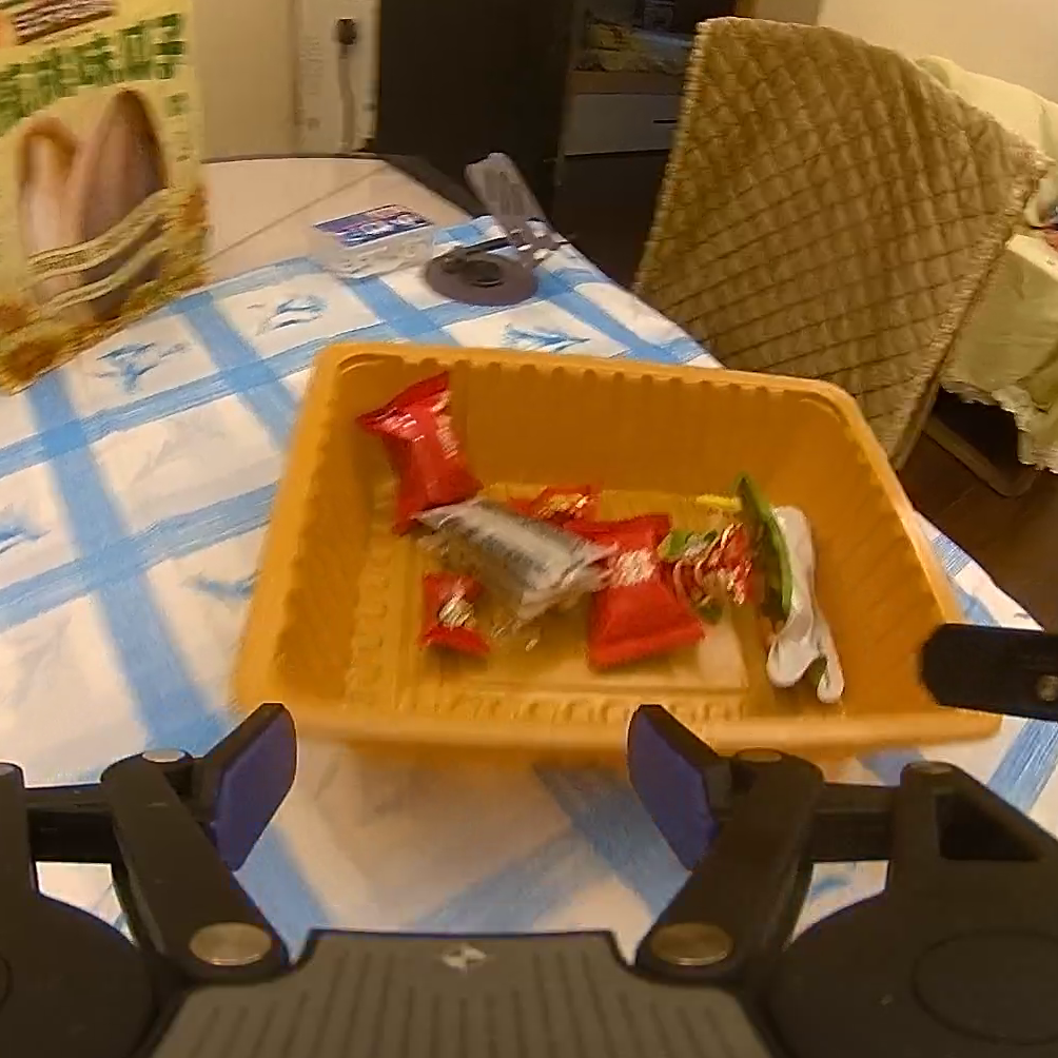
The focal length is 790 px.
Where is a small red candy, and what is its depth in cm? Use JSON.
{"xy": [415, 424], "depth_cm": 35.5}
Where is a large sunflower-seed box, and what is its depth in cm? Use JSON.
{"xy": [63, 105], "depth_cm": 36.6}
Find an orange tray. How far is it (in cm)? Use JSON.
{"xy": [333, 648], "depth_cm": 30.3}
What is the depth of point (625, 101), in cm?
300.6
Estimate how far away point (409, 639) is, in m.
0.33
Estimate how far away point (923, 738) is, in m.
0.23
